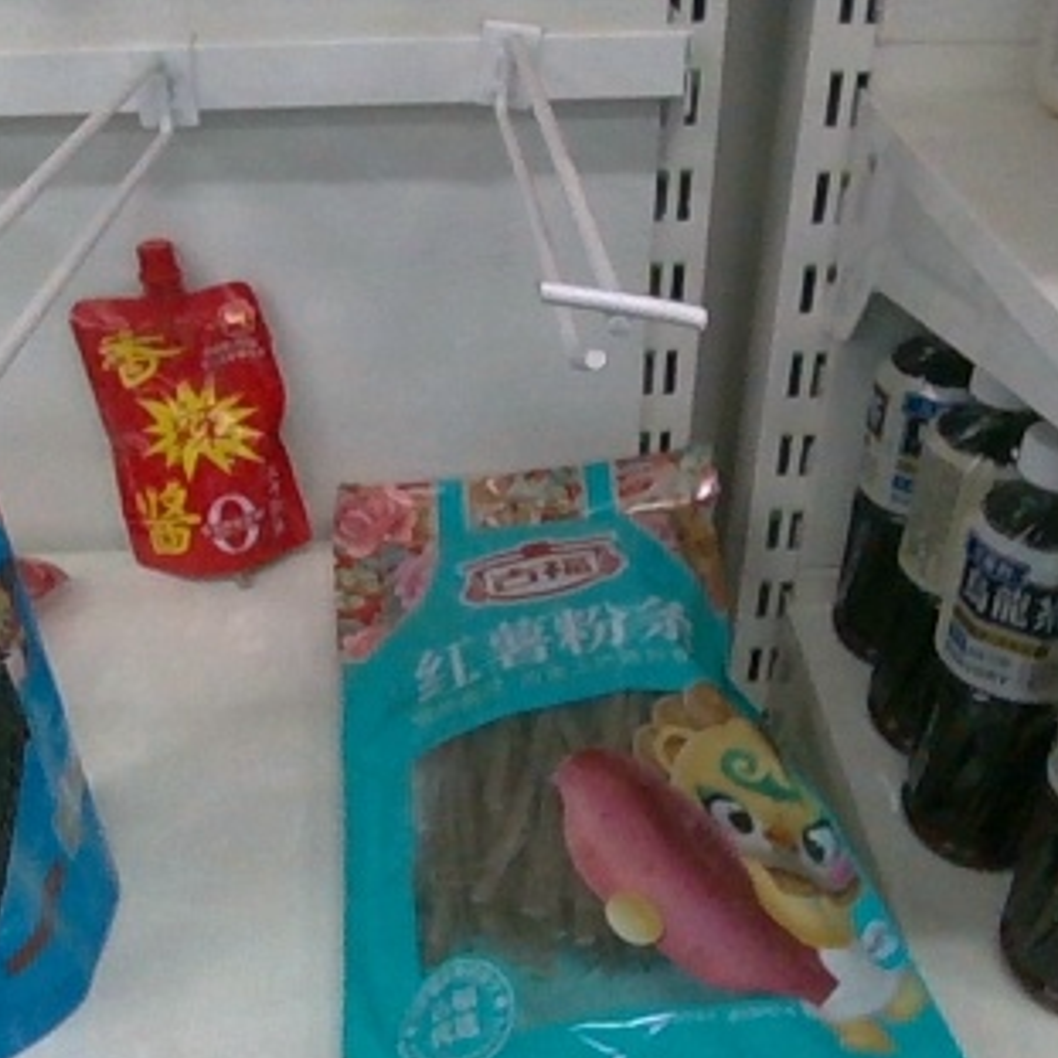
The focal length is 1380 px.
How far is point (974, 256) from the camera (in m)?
0.501
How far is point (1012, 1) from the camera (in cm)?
62.6
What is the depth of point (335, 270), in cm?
67.8
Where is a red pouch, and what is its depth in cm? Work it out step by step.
Pixel: (185, 369)
Edge pixels: (148, 244), (236, 572)
Apparent size = √((236 − 148)² + (572 − 244)²) = 340 px
Real size ≈ 17.7 cm
Distance from the camera = focal length × real size / apparent size = 1380 × 17.7 / 340 = 71.8 cm
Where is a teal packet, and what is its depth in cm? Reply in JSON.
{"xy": [631, 971], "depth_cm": 45.9}
